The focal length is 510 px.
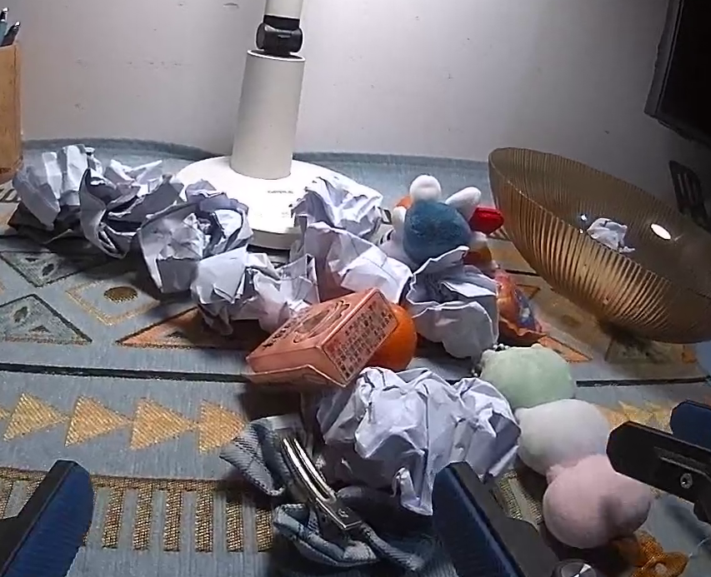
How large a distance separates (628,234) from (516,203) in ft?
0.774

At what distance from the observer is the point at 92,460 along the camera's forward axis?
16.6 centimetres

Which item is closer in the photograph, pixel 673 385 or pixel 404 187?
pixel 673 385

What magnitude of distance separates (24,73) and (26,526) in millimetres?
456

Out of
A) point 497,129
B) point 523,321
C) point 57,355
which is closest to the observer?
point 57,355

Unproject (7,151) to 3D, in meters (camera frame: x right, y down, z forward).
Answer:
(-0.282, -0.123, 0.346)

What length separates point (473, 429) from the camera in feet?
0.561

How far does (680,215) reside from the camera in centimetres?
46.3

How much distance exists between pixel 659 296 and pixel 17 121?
49.9 cm

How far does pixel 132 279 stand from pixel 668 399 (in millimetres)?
357

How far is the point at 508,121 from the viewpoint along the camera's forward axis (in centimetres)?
51.5

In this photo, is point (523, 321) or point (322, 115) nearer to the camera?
point (523, 321)

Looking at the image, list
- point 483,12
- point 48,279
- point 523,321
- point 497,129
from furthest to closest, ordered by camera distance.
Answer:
point 497,129, point 483,12, point 523,321, point 48,279

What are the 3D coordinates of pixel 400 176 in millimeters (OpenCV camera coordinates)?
(47, -112, 510)

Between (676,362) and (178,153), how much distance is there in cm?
46.9

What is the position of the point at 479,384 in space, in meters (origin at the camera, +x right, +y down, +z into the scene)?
(0.052, 0.038, 0.206)

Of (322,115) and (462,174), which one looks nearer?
(322,115)

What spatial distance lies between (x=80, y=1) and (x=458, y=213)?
1.210 feet

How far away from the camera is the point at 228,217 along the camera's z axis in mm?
259

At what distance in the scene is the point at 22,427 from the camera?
6.59 inches

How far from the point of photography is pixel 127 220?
26.3 centimetres

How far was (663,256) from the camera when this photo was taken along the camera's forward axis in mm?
464

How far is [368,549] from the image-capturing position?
155mm
